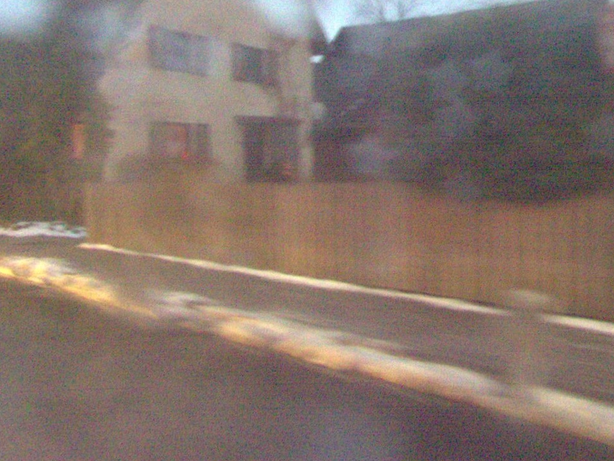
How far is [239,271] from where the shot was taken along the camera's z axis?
31.4 feet

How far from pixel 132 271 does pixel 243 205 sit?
2.20 m

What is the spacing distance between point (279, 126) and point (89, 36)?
19.3ft

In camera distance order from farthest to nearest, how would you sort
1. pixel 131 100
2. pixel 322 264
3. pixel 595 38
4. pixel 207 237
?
pixel 131 100 → pixel 207 237 → pixel 322 264 → pixel 595 38

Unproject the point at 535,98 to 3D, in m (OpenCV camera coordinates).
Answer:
(2.06, -1.16, 5.50)

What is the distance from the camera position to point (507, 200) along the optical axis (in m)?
5.89

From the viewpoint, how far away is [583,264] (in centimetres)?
539

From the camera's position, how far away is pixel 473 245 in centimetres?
638

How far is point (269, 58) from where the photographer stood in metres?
21.9

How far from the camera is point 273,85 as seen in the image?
21993 mm

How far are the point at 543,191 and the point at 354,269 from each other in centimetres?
290

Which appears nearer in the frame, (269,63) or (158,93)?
(158,93)

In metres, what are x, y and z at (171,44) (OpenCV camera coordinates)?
(-4.40, -5.98, 21.76)

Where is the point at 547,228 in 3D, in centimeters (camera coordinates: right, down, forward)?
(222, -1, 568)

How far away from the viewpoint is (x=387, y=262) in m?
7.35

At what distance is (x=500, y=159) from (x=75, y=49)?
14.8 m

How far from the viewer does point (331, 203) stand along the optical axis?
26.2 ft

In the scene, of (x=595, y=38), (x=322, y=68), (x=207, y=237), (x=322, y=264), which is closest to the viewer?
(x=595, y=38)

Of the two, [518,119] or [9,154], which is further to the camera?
[9,154]

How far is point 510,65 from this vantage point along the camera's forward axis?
5637 millimetres

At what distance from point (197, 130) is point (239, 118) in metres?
1.75

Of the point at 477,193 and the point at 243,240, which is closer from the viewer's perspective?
the point at 477,193

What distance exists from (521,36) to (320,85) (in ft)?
77.9
